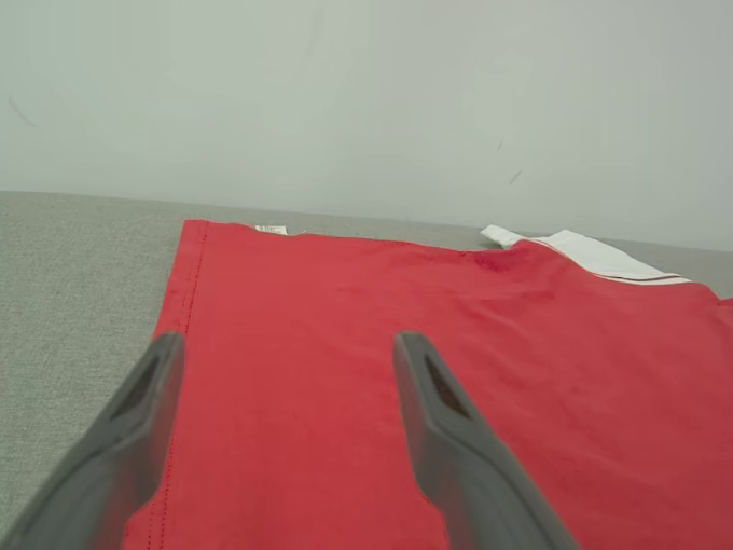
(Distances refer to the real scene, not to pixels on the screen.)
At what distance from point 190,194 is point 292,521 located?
0.467 m

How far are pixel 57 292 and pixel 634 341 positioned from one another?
0.364 meters

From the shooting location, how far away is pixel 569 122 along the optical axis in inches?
25.05

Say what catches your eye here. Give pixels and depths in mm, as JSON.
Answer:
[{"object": "garment", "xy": [510, 407], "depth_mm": 289}]

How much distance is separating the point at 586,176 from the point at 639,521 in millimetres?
504

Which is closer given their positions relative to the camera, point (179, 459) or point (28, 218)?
point (179, 459)

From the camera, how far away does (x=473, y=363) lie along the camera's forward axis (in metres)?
0.312

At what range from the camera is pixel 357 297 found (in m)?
0.344

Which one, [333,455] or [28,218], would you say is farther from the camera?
[28,218]

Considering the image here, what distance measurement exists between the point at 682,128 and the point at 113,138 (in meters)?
0.647

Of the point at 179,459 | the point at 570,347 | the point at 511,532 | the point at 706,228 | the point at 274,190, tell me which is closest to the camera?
the point at 511,532

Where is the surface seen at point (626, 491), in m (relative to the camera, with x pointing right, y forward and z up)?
(0.120, 0.262, -0.102)

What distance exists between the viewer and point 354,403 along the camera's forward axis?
266 millimetres

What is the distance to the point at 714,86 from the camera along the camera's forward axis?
64.4cm

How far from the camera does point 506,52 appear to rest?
581 millimetres

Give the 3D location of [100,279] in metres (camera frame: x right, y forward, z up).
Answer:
(-0.168, 0.313, -0.003)

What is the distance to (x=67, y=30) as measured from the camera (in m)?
0.483

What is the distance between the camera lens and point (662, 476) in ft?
0.901
